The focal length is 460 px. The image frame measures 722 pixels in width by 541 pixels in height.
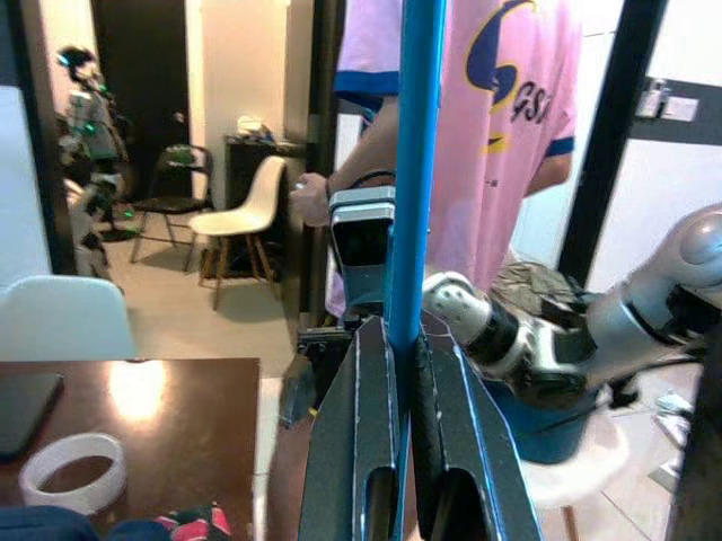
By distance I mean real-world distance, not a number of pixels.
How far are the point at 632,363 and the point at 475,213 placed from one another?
1.268 ft

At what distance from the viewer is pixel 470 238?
2.357 feet

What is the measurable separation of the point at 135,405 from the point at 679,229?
642 millimetres

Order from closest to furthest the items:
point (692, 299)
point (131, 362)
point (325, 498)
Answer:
point (325, 498) < point (692, 299) < point (131, 362)

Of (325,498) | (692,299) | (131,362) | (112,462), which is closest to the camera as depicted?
(325,498)

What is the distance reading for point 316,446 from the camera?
69mm

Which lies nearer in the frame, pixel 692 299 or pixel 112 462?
pixel 692 299

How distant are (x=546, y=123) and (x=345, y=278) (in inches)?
24.73

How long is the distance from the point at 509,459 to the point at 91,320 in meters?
0.977

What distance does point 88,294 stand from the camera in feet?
2.920

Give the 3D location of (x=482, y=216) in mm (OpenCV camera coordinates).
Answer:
(192, -84, 743)

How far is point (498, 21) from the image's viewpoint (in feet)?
2.121

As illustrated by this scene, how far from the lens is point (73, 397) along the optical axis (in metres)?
0.629

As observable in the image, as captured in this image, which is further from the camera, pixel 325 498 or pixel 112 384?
pixel 112 384

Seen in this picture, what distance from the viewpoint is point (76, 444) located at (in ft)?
1.732

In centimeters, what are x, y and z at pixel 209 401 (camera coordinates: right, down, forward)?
(-21.3, 18.4, 63.1)

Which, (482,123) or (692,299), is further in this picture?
(482,123)

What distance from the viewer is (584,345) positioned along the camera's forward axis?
0.374 m

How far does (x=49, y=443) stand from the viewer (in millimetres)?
551

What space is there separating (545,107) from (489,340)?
53.8 centimetres

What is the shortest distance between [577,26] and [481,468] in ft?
2.918

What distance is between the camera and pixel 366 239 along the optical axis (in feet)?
0.886

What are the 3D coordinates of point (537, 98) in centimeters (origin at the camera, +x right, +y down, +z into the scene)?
(27.9, -27.4, 73.3)
